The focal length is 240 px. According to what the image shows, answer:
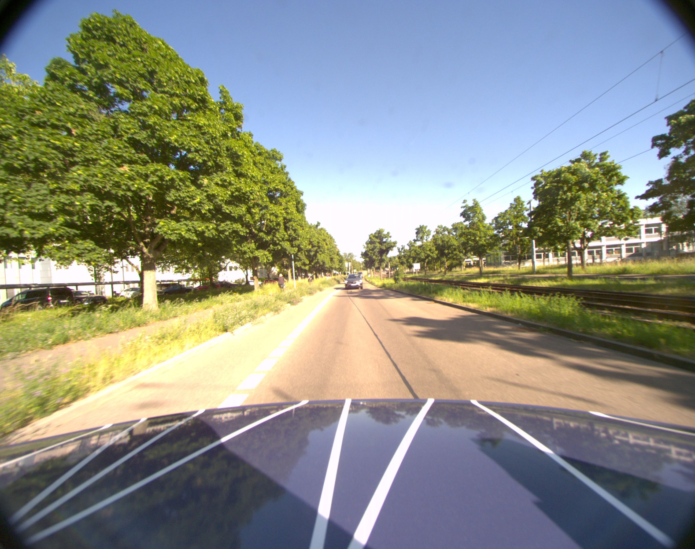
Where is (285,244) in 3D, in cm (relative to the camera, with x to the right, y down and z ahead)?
(-535, -276, 2062)

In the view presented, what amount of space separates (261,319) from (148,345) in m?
3.59

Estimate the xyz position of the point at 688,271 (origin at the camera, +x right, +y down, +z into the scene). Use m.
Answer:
(27.15, -0.42, 19.51)

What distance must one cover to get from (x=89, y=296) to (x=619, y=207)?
49555 mm

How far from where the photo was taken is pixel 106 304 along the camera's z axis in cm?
2001

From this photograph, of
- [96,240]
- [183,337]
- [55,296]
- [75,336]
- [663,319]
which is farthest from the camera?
[55,296]

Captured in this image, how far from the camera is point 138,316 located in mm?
9783

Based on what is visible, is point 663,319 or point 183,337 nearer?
point 183,337

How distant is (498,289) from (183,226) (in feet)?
63.6

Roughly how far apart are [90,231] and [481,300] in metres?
15.2

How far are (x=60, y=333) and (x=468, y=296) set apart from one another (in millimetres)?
13930

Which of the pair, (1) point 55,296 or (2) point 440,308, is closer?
(2) point 440,308

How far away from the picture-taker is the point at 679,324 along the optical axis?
6735mm

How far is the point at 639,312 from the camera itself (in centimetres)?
831

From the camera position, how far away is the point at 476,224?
28816 millimetres

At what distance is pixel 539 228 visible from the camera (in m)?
16.9

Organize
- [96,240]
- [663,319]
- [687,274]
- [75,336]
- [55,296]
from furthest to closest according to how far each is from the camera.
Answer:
1. [687,274]
2. [55,296]
3. [96,240]
4. [663,319]
5. [75,336]

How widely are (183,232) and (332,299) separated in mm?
9801

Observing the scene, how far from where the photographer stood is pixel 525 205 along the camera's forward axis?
3947 centimetres

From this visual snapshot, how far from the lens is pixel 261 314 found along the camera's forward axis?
9.46m

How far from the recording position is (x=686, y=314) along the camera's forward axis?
768 cm

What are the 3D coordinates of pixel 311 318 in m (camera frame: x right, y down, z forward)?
(-1.50, 1.62, 9.75)

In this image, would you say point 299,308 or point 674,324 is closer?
point 674,324
